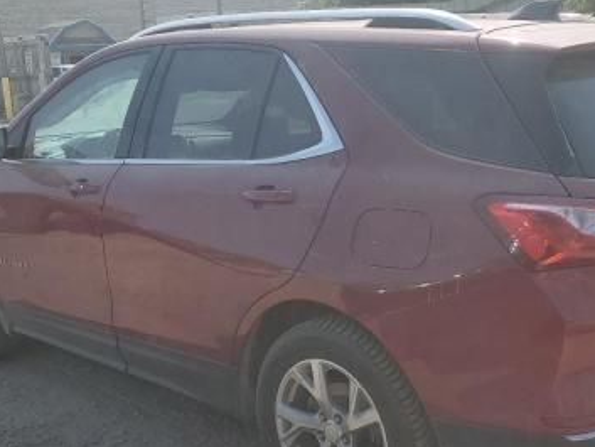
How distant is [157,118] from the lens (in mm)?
3740

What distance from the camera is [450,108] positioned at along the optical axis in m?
2.74

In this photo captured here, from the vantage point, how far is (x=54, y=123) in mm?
4372

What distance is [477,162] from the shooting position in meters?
2.59

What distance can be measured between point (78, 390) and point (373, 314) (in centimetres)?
233

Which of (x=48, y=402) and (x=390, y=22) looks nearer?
(x=390, y=22)

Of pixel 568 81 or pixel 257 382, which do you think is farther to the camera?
pixel 257 382

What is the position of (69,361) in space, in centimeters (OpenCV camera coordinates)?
(-126, 77, 494)

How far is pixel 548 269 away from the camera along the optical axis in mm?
2398

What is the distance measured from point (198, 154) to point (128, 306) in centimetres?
73

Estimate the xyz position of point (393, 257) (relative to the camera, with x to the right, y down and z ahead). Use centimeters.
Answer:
(29, 10, 268)

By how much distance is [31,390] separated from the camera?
14.9 feet

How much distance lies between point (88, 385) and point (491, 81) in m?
2.83

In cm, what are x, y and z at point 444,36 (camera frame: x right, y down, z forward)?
(47, -60, 283)

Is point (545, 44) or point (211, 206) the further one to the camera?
point (211, 206)

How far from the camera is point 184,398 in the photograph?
4.32 m

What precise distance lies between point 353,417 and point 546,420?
2.31 ft

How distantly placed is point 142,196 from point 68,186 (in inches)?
22.9

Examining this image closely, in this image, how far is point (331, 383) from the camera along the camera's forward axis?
2973 mm

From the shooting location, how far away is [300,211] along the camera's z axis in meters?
2.97

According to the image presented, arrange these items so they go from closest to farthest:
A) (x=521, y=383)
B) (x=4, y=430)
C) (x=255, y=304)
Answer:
1. (x=521, y=383)
2. (x=255, y=304)
3. (x=4, y=430)

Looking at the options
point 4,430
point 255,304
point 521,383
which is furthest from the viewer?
point 4,430

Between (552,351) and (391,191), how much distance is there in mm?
697
